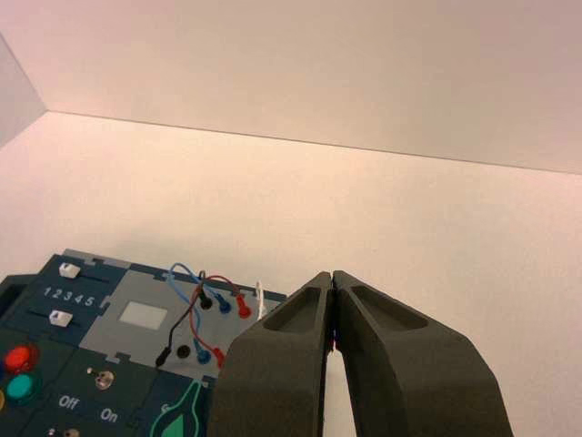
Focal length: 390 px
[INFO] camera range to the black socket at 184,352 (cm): 39.1
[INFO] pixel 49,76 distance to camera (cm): 81.2
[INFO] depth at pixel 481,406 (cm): 6.7
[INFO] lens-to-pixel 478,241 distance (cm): 53.7
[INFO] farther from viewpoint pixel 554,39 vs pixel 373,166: pixel 373,166
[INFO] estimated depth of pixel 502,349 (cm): 43.4
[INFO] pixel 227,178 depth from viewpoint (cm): 68.3
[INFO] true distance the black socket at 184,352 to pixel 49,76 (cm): 71.5
